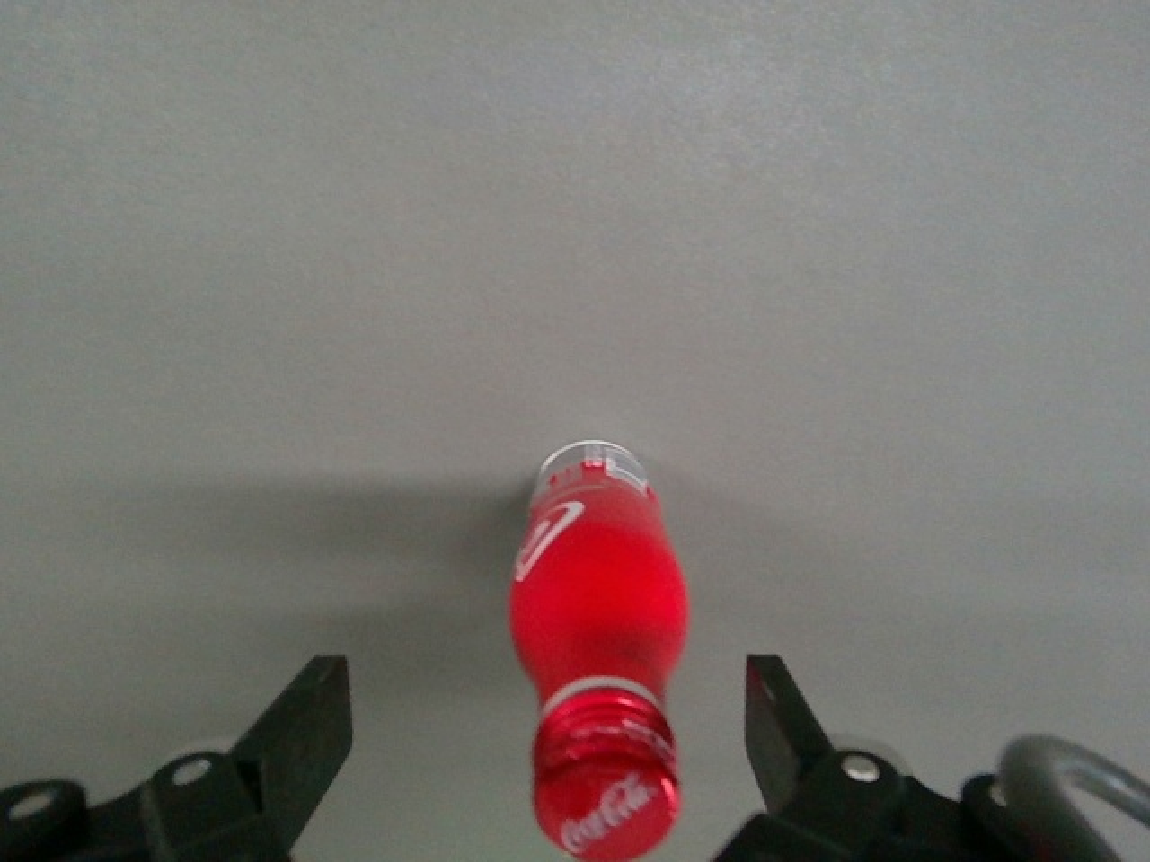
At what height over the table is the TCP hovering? 14.5 cm
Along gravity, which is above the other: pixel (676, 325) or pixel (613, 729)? pixel (613, 729)
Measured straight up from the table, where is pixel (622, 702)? 18.7 cm
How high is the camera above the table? 28.6 cm
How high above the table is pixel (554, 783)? 19.5 cm
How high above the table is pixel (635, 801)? 19.8 cm
